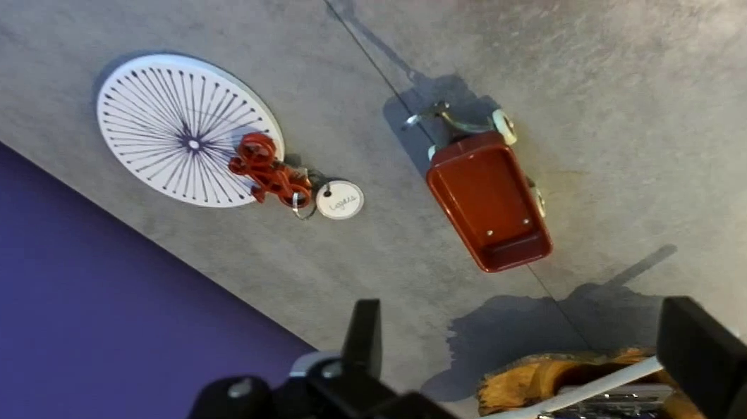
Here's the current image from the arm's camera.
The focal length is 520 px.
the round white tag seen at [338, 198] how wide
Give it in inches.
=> around 1.2 inches
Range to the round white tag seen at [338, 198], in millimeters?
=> around 346 millimeters
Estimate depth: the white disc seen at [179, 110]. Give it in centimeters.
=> around 29.2 centimeters
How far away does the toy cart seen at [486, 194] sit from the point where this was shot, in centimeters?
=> around 31.6 centimeters
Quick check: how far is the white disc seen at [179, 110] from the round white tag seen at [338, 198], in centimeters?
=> around 10.7 centimeters
